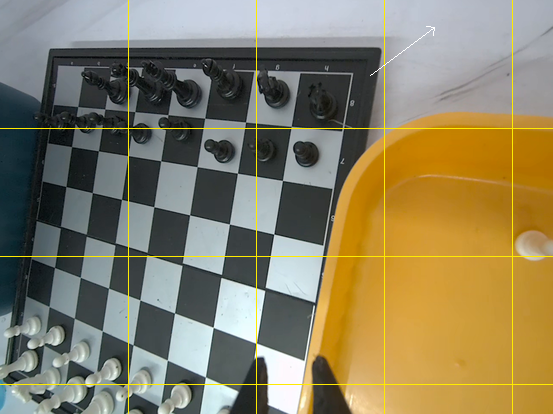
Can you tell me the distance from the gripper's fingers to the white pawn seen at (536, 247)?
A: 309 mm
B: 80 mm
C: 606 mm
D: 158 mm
D
